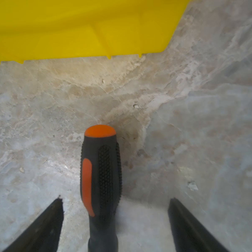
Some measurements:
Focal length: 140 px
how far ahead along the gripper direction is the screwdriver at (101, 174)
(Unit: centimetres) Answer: Roughly 0.8cm.
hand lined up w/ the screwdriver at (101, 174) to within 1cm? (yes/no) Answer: No.
